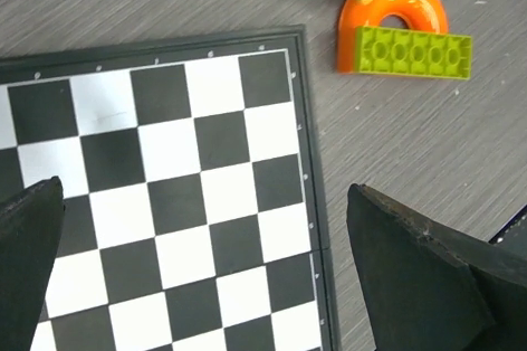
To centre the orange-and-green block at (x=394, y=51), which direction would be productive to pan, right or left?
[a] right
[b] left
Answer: a
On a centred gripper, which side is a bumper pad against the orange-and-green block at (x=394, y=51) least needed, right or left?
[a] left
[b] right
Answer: a
